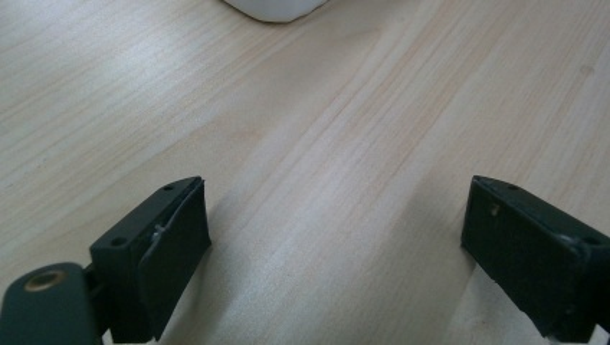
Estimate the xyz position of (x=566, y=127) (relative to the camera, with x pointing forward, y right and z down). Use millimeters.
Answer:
(127, 107, -19)

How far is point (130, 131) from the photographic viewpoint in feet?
0.419

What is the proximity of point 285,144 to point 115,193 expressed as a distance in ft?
0.217

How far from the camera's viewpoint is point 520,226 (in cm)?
6.8

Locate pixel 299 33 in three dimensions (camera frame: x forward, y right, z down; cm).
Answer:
(15.3, -0.3, -6.8)

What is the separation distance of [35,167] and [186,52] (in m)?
0.078

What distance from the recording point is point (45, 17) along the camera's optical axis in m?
0.158

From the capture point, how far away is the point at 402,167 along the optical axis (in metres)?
0.119

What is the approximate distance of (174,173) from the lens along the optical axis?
0.119 m

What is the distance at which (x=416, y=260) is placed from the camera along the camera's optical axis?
10.4cm

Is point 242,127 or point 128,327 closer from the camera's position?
point 128,327

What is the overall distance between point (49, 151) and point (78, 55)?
0.174 ft

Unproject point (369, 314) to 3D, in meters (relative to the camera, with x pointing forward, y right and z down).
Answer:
(0.097, 0.020, 0.044)

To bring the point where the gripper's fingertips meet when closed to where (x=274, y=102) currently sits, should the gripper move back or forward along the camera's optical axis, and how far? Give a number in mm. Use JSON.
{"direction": "forward", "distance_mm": 20}

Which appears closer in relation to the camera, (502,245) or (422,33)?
(502,245)

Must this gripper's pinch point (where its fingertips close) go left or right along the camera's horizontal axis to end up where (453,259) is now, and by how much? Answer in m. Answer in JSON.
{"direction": "right", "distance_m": 0.040}

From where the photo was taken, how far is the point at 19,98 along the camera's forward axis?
135mm

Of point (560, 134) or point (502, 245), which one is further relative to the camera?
point (560, 134)

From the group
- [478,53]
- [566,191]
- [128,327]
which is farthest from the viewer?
[478,53]

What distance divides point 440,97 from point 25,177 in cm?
17.0

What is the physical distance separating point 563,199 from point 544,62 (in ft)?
0.230

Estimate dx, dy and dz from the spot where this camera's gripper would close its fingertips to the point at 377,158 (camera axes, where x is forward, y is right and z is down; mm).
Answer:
(8, 19, -13)

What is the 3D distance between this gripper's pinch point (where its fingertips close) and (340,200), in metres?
0.004

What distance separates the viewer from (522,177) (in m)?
0.117

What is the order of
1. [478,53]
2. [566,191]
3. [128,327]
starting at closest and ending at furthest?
[128,327] < [566,191] < [478,53]

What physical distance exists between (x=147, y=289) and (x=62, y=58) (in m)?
0.142

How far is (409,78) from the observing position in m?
0.140
